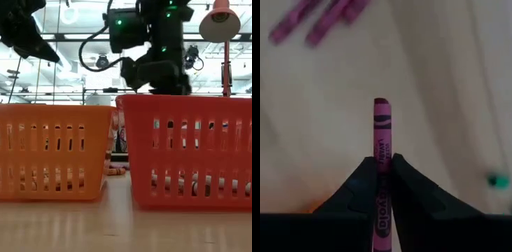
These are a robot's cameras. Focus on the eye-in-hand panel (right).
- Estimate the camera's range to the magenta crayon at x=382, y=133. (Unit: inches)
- 3.8 inches or so.
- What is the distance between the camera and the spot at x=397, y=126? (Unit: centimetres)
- Estimated at 17.7 centimetres.
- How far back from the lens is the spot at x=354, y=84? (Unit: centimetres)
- 16.1 centimetres from the camera.
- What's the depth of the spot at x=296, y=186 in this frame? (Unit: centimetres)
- Somewhere near 18.0 centimetres.
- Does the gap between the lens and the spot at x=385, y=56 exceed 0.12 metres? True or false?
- True.
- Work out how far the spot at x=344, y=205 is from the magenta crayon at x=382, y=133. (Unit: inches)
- Estimated: 1.7 inches.
